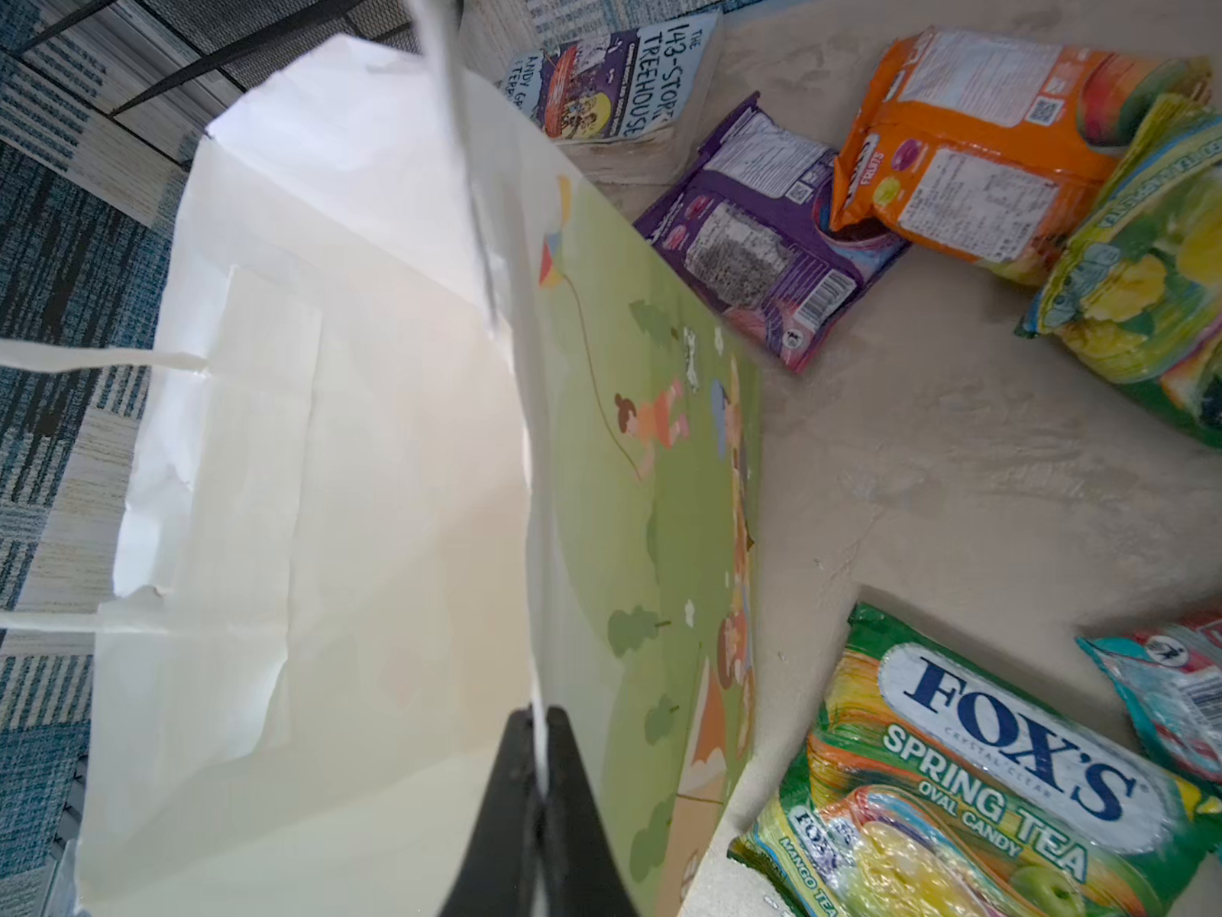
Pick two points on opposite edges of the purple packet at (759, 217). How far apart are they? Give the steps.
True size ≈ 14.2 cm
Endpoints: (695, 162), (856, 300)
Size in pixels = √((856 - 695)² + (300 - 162)²) = 212 px
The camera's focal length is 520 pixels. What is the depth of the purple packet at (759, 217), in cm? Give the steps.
Distance from the camera = focal length · true size / size in pixels = 520 · 14.2 / 212 = 34.8 cm
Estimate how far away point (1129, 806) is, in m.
0.202
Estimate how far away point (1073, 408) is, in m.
0.260
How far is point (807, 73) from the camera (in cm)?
37.4
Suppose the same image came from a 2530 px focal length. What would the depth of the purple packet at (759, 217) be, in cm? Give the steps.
Distance from the camera = focal length · true size / size in pixels = 2530 · 14.2 / 212 = 169.5 cm
